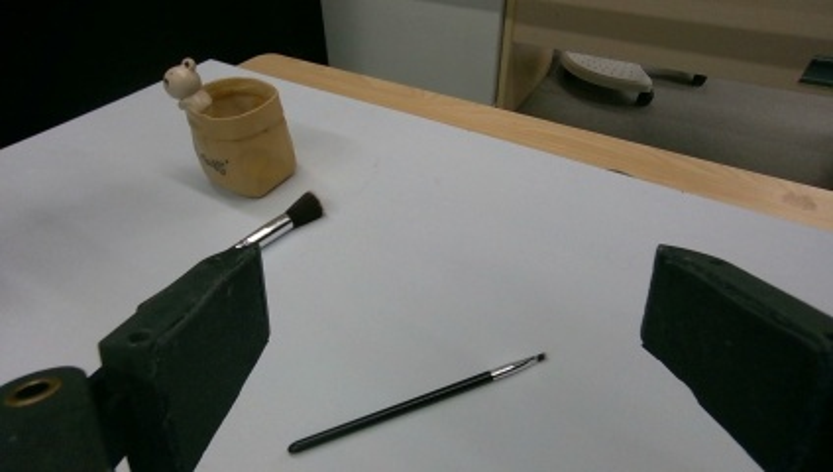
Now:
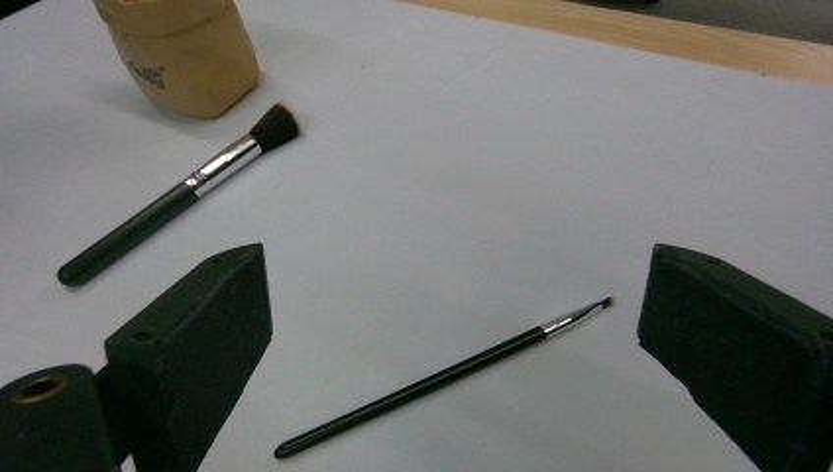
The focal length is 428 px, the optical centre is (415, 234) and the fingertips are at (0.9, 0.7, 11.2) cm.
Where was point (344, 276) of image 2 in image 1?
[348, 322]
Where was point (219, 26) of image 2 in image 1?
[272, 134]
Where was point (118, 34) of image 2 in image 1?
[199, 136]
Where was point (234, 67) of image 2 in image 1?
[279, 162]
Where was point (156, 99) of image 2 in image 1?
[216, 181]
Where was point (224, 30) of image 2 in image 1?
[276, 137]
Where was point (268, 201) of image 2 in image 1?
[295, 265]
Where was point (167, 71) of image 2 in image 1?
[230, 164]
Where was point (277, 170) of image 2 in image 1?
[304, 241]
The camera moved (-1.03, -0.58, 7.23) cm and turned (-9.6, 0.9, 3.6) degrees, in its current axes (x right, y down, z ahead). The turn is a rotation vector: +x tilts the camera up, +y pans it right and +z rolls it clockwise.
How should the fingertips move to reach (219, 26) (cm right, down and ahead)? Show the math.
Match in image 1: (272, 134)
Lens distortion: small
Corrected for the turn = (272, 134) rotated by (9.6, -0.9, -3.6) degrees = (248, 64)
Shift in y = 64 - 26 = 38 px
Pixels from centre = 64 - 234 = -170 px
Depth = (focal length · move down - pixels from centre · move ahead) / shift = (428 · (-0.58) - (-170) · 7.23) / 38 = (-248.24 - (-1229.1)) / 38 = 980.86 / 38 = 25.8 cm
Right of the camera ≈ -12.0 cm
Down from the camera ≈ -12.7 cm
Offset = (right, down, depth) - fingertips = (-12.0, -12.7, 25.8) - (0.9, 0.7, 11.2) = (-12.9, -13.4, 14.6) cm
Would the fingertips close on that exact spot? no
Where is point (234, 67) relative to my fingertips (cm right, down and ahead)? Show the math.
Match in image 1: (279, 162)
Lens distortion: small
Corrected for the turn = (279, 162) rotated by (9.6, -0.9, -3.6) degrees = (259, 94)
Shift in y = 94 - 67 = 27 px
Pixels from centre = 94 - 234 = -140 px
Depth = (focal length · move down - pixels from centre · move ahead) / shift = (428 · (-0.58) - (-140) · 7.23) / 27 = (-248.24 - (-1012.2)) / 27 = 763.96 / 27 = 28.3 cm
Right of the camera = (x - centre x) · depth / focal length = (234 - 415) · 28.3 / 428 = -12.0 cm
Down from the camera = (y - centre y) · depth / focal length = (67 - 234) · 28.3 / 428 = -11.0 cm
Offset = (right, down, depth) - fingertips = (-12.0, -11.0, 28.3) - (0.9, 0.7, 11.2) = (-12.9, -11.7, 17.1) cm
Would the fingertips close on that exact spot? no
